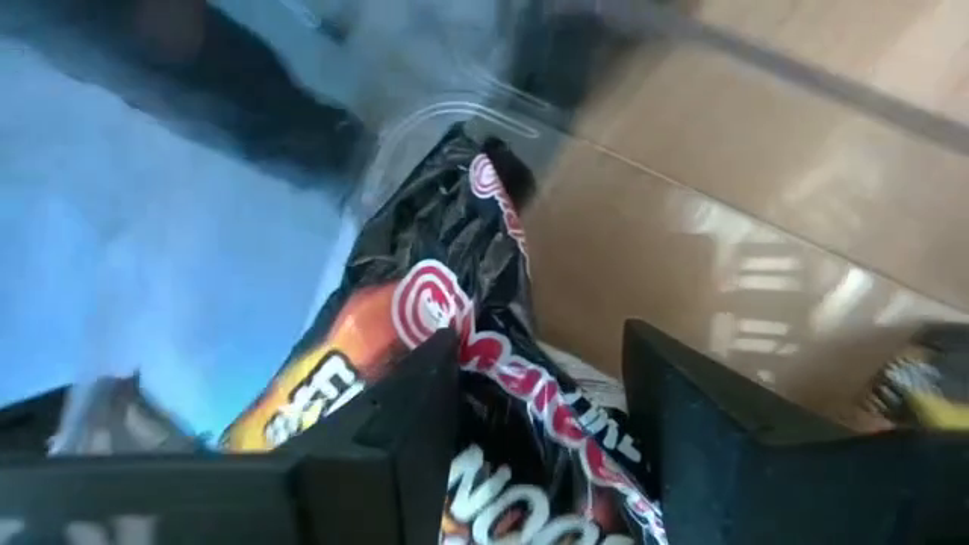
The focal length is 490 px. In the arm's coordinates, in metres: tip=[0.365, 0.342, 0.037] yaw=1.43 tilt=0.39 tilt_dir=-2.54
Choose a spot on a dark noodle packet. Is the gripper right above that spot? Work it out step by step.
Dark noodle packet: at (507, 421)
Spot straight below the gripper: (530, 358)
Gap right in the image ≈ -0.001 m
Gap up in the image ≈ -0.007 m
Image right, in the arm's axes = (cos(yaw), sin(yaw)) = (cos(1.43), sin(1.43)) = (0.140, 0.990)
Image up, in the arm's axes = (-sin(yaw), cos(yaw)) = (-0.990, 0.140)
Move = gap right · image right + gap up · image up = -0.001 · (0.140, 0.990) + (-0.007) · (-0.990, 0.140) = (0.007, -0.002) m
New position = tip + move = (0.365, 0.342) + (0.007, -0.002) = (0.372, 0.340) m
Length of the move = √(0.007² + (-0.002)²) = 0.007 m
Lined up (within 0.02 m)? 0.007 < 0.02, so yes
